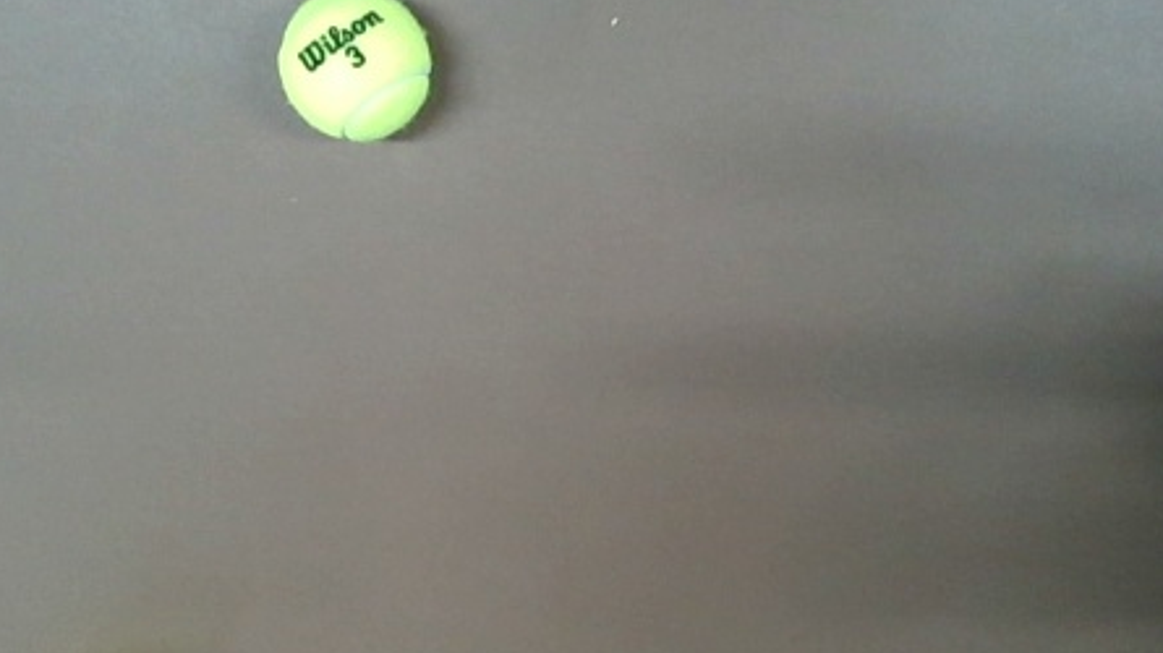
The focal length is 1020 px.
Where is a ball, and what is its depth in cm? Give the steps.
Location: (356, 63)
Opposite edges: (278, 63), (432, 63)
Size in pixels = 432 - 278 = 154 px
True size ≈ 6.9 cm
Depth = focal length × true size / size in pixels = 1020 × 6.9 / 154 = 45.7 cm
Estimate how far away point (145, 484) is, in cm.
57.7
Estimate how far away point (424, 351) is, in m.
0.547
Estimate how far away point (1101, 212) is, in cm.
51.3
